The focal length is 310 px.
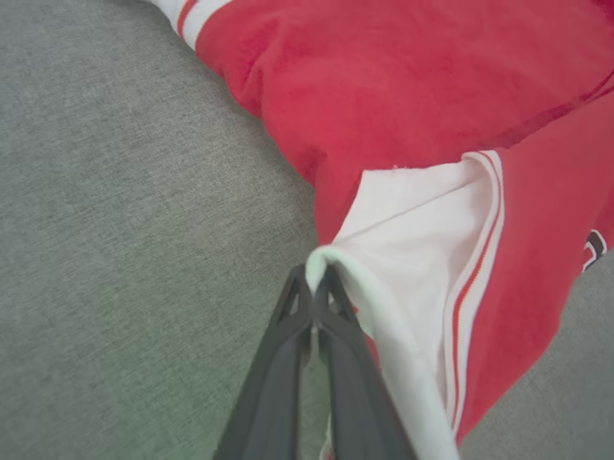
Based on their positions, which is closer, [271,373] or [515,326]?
[271,373]

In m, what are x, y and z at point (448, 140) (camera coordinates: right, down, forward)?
(0.079, -0.050, 0.166)

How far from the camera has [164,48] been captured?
15.8 centimetres

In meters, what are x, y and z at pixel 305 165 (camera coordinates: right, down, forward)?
(0.000, -0.029, 0.139)

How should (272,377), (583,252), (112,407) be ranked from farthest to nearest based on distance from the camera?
1. (583,252)
2. (112,407)
3. (272,377)

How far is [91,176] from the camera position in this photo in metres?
0.138

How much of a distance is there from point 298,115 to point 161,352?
115 mm

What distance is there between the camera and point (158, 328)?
0.130 meters

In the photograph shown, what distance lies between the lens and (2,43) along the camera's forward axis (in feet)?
0.485

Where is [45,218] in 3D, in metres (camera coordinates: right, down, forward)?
(-0.111, -0.005, 0.132)

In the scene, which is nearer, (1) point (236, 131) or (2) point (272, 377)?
(2) point (272, 377)

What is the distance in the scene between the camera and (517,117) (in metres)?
0.180

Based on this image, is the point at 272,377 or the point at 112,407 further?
the point at 112,407

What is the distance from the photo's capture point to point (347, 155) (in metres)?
0.139

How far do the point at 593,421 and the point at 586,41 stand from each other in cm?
26.2

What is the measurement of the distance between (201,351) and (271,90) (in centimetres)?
11.5

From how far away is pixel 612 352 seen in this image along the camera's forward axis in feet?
0.585

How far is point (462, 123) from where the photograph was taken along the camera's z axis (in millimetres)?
171

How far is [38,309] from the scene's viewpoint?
125mm

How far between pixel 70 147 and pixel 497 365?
0.748 feet

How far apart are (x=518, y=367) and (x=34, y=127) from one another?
0.856ft

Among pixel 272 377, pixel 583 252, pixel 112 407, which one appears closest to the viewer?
pixel 272 377

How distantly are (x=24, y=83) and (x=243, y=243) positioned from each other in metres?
0.132
